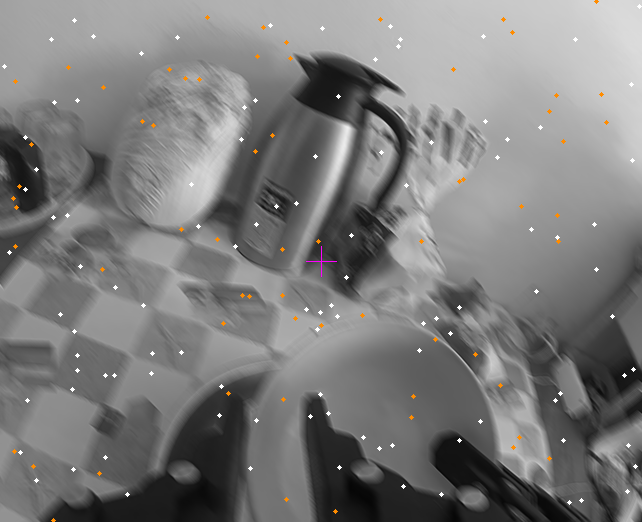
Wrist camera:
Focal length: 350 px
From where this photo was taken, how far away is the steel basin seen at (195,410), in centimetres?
22.1
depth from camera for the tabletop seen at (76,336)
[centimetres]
27.1
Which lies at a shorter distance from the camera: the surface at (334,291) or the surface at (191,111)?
surface at (191,111)
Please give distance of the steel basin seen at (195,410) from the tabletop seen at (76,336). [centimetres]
16.0
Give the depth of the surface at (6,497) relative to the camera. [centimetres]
13.5
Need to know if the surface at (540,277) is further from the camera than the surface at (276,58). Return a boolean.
true
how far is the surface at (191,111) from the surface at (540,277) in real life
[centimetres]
68.4
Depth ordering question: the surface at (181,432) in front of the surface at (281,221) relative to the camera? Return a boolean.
true
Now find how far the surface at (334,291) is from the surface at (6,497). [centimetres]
44.7
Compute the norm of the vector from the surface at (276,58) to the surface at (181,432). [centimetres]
45.9
